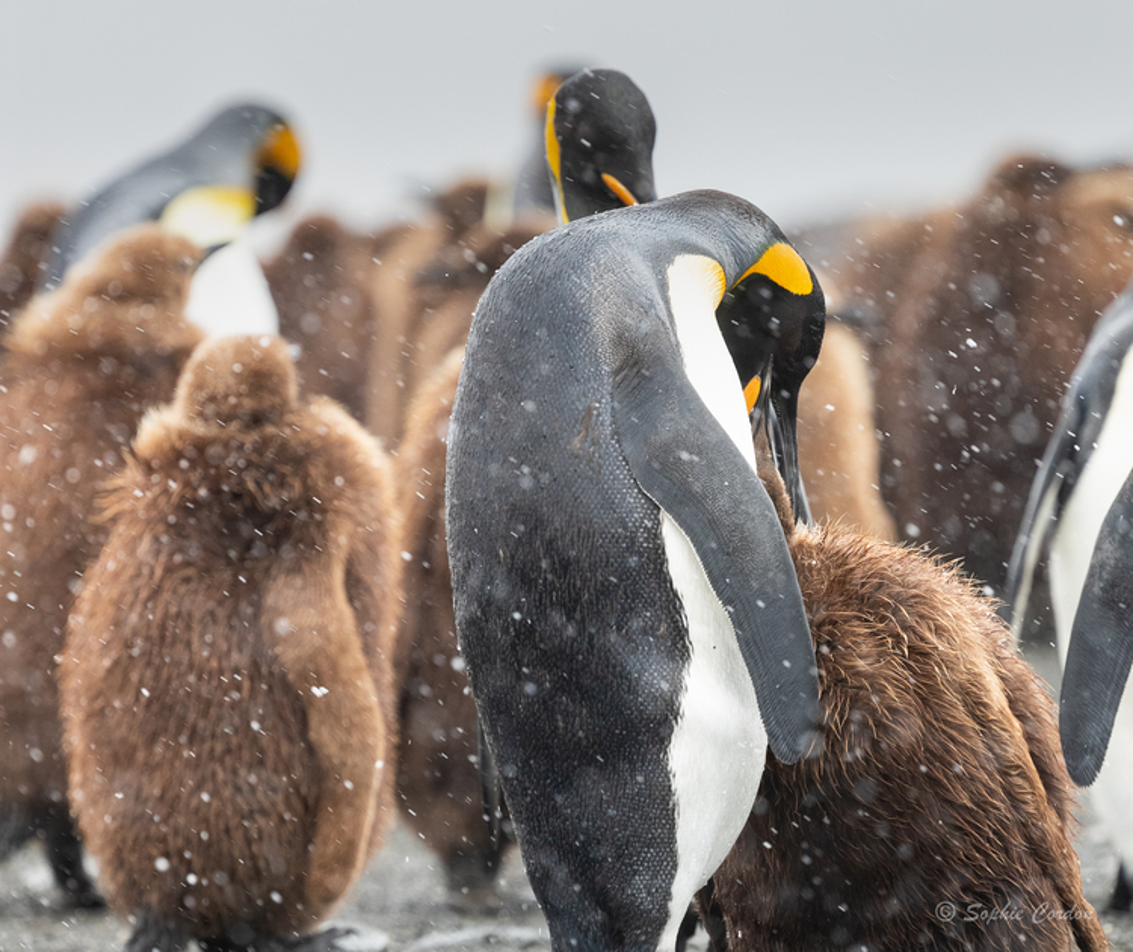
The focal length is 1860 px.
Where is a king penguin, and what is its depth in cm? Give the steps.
Position in the image: (200, 212)
Edges: (40, 287), (299, 151)
Span in pixels = √((299 − 40)² + (287 − 151)²) = 293 px
Real span ≈ 36.0 cm
Distance from the camera = focal length × real span / span in pixels = 1860 × 36.0 / 293 = 228.5 cm
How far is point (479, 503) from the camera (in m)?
1.287
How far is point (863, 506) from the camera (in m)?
2.157
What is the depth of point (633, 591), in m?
1.251
